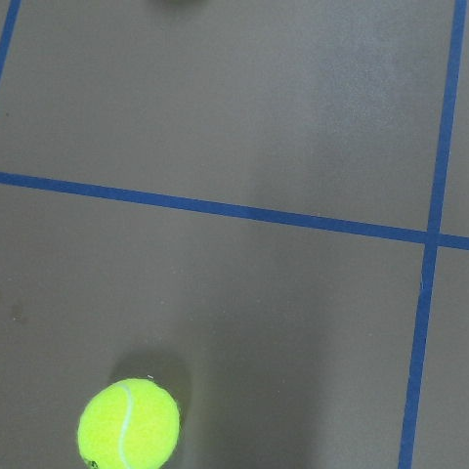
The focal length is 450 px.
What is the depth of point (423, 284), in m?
0.361
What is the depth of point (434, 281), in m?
0.360
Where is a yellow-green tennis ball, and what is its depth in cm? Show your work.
Position in the image: (128, 430)
Endpoints: (79, 424), (179, 424)
Size in pixels = 179 - 79 = 100 px
True size ~ 6.7 cm
Distance from the camera = focal length * true size / size in pixels = 450 * 6.7 / 100 = 30.1 cm
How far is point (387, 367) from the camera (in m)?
0.354
